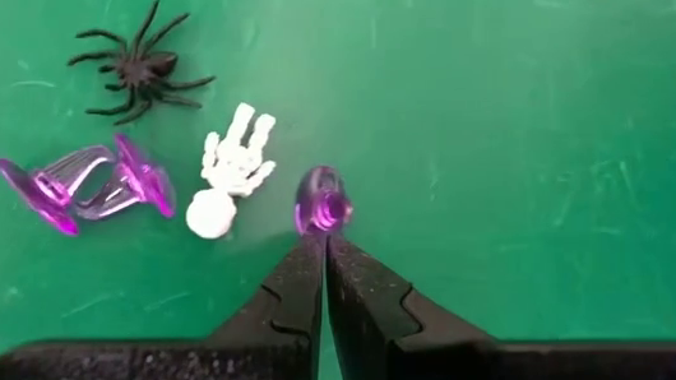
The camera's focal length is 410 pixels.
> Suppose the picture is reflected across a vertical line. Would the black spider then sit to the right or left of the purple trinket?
right
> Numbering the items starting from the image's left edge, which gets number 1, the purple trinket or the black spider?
the black spider
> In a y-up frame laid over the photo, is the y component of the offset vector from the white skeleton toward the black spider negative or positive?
positive
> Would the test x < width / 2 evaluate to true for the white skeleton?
yes
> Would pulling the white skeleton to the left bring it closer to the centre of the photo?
no
